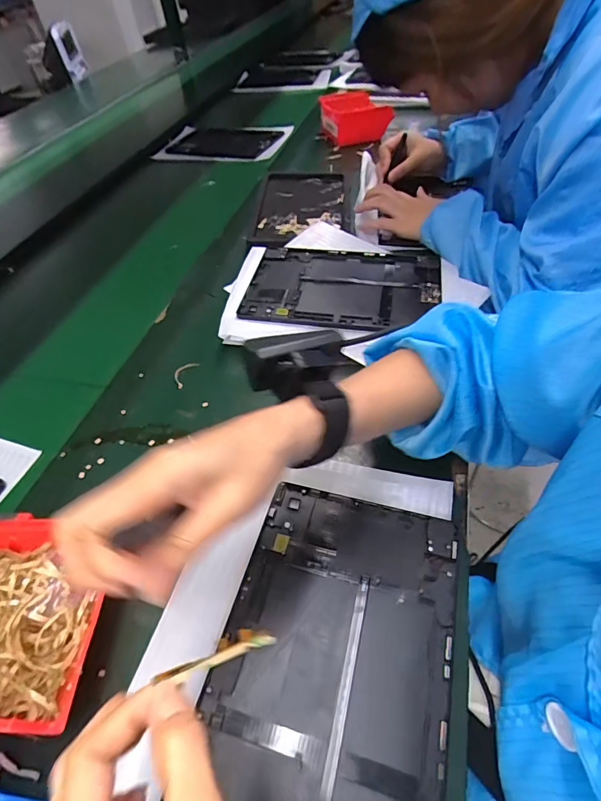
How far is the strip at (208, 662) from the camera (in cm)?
20.4
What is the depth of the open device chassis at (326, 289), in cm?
55.3
